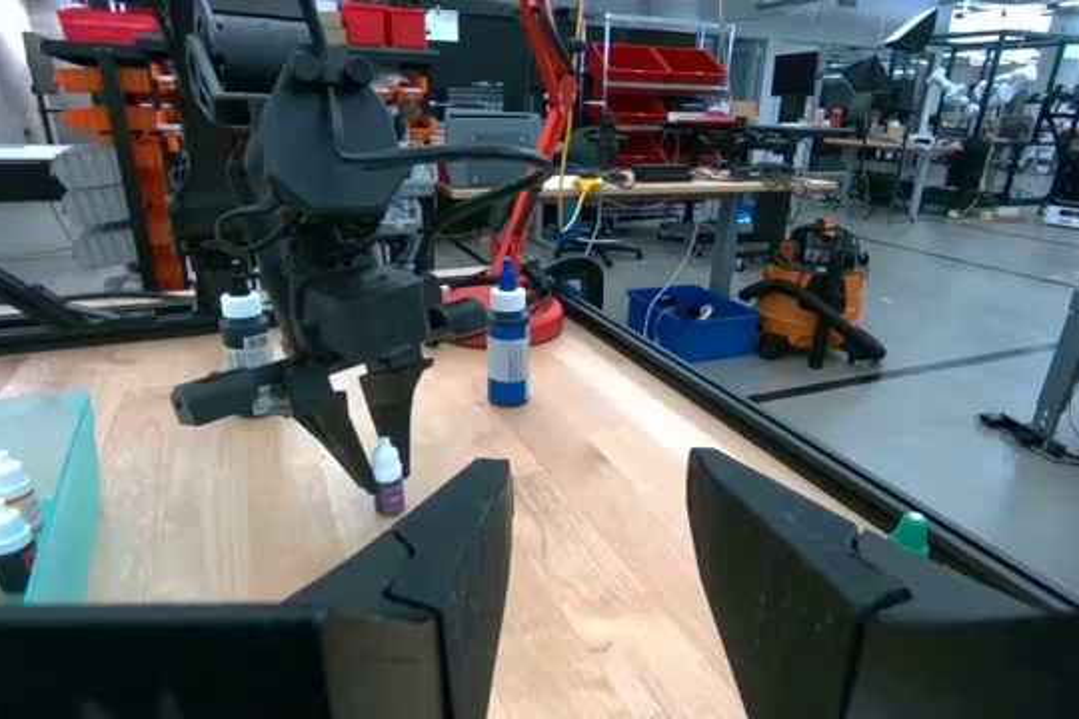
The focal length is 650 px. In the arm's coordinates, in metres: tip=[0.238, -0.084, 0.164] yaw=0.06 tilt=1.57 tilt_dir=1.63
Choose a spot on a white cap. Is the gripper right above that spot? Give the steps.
White cap: at (4, 528)
Spot straight below the gripper: below the image
Gap right in the image ≈ -0.266 m
Gap up in the image ≈ 0.163 m
Image right, in the arm's axes = (cos(yaw), sin(yaw)) = (cos(0.06), sin(0.06)) = (0.998, 0.060)
Image up, in the arm's axes = (-sin(yaw), cos(yaw)) = (-0.060, 0.998)
Move = gap right × image right + gap up × image up = -0.266 × (0.998, 0.060) + 0.163 × (-0.060, 0.998) = (-0.275, 0.147) m
Goal = tip + move = (0.238, -0.084) + (-0.275, 0.147) = (-0.037, 0.063) m
Distance to move = √((-0.275)² + 0.147²) = 0.312 m
Lined up (within 0.02 m)? 0.312 ≥ 0.02, so no
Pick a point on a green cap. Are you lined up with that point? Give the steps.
Green cap: at (916, 522)
Spot straight below the gripper: below the image
Gap right in the image ≈ 0.107 m
Gap up in the image ≈ 0.074 m
Image right, in the arm's axes = (cos(yaw), sin(yaw)) = (cos(0.06), sin(0.06)) = (0.998, 0.060)
Image up, in the arm's axes = (-sin(yaw), cos(yaw)) = (-0.060, 0.998)
Move = gap right × image right + gap up × image up = 0.107 × (0.998, 0.060) + 0.074 × (-0.060, 0.998) = (0.102, 0.080) m
Goal = tip + move = (0.238, -0.084) + (0.102, 0.080) = (0.340, -0.004) m
Distance to move = √(0.102² + 0.080²) = 0.130 m
Lined up (within 0.02 m)? 0.130 ≥ 0.02, so no
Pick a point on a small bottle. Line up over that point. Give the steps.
Small bottle: at (510, 320)
Spot straight below the gripper: below the image
Gap right in the image ≈ -0.033 m
Gap up in the image ≈ 0.394 m
Image right, in the arm's axes = (cos(yaw), sin(yaw)) = (cos(0.06), sin(0.06)) = (0.998, 0.060)
Image up, in the arm's axes = (-sin(yaw), cos(yaw)) = (-0.060, 0.998)
Move = gap right × image right + gap up × image up = -0.033 × (0.998, 0.060) + 0.394 × (-0.060, 0.998) = (-0.057, 0.391) m
Goal = tip + move = (0.238, -0.084) + (-0.057, 0.391) = (0.181, 0.307) m
Distance to move = √((-0.057)² + 0.391²) = 0.395 m
Lined up to begin with (within 0.02 m)? 0.395 ≥ 0.02, so no
